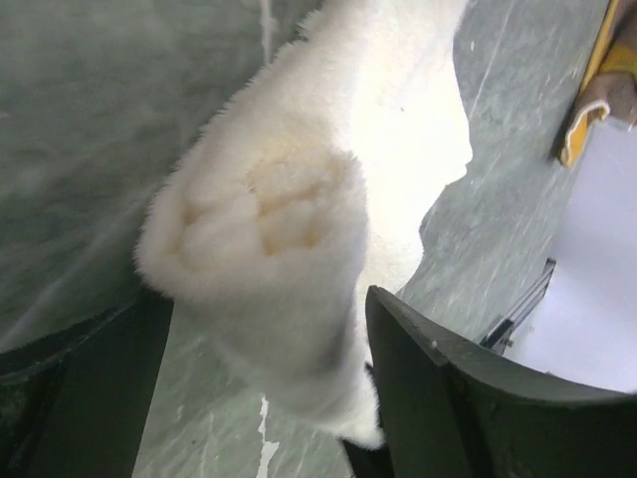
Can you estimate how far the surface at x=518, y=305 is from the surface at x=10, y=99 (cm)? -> Roughly 68.5 cm
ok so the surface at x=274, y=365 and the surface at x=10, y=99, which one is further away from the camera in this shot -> The surface at x=274, y=365
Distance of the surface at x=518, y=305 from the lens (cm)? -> Roughly 65.9 cm
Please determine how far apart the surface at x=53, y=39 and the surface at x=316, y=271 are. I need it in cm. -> Roughly 9.2 cm
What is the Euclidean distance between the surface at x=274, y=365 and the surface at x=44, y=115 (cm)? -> Roughly 10.0 cm
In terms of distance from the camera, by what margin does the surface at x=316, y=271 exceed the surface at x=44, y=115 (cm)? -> Roughly 2.9 cm
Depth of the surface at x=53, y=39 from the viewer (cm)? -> Roughly 9.8 cm
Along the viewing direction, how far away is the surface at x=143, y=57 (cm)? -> Roughly 11.6 cm
